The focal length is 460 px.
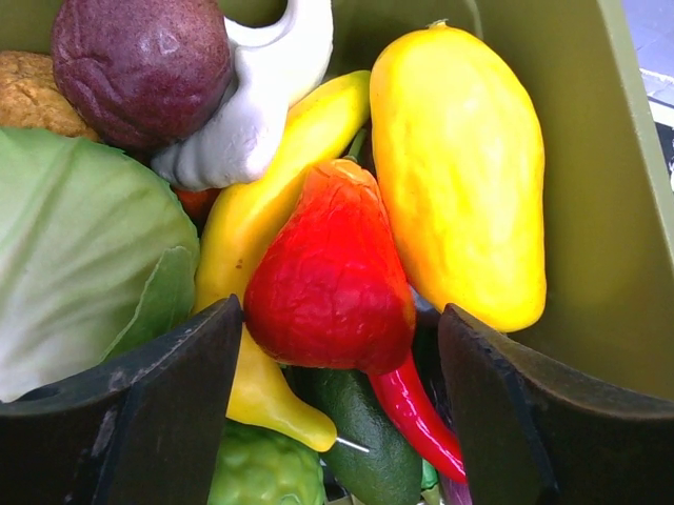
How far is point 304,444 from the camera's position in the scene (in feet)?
0.629

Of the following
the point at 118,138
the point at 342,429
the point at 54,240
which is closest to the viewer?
the point at 54,240

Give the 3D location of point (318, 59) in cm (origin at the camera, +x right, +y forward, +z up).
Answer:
(-0.7, 18.4, 7.8)

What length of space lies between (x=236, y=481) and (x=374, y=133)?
0.149m

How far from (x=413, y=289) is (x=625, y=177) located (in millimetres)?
96

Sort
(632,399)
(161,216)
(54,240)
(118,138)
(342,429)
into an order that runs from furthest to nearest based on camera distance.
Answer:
(342,429) → (118,138) → (161,216) → (54,240) → (632,399)

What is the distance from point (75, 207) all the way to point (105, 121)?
4.4 centimetres

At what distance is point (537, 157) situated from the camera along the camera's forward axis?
16.2 centimetres

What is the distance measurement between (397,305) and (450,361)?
0.077 feet

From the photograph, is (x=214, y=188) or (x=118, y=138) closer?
(x=118, y=138)

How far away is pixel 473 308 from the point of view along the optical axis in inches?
6.70

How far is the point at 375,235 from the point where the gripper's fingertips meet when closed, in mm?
29

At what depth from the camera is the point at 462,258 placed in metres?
0.163

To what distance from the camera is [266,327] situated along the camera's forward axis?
13.5 cm

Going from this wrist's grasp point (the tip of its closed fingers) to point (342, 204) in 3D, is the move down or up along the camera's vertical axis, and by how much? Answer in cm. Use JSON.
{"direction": "up", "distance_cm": 3.6}

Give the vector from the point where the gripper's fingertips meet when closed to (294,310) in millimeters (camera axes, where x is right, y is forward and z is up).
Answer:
(-13, -17, 3)

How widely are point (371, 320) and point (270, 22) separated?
0.126m

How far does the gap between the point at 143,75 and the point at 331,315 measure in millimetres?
92

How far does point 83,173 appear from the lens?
126 millimetres

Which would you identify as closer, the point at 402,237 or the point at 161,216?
the point at 161,216

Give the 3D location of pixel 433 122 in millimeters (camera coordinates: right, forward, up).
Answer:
(33, 156, 44)

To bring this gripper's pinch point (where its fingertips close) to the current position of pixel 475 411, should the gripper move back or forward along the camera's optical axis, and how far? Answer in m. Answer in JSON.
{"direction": "back", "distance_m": 0.043}

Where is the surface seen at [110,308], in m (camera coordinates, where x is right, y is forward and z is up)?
(-0.059, 0.118, -0.015)

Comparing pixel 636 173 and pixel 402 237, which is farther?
pixel 402 237

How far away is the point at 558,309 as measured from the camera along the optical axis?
188mm

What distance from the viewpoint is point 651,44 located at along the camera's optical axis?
0.281m

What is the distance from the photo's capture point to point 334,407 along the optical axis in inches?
8.11
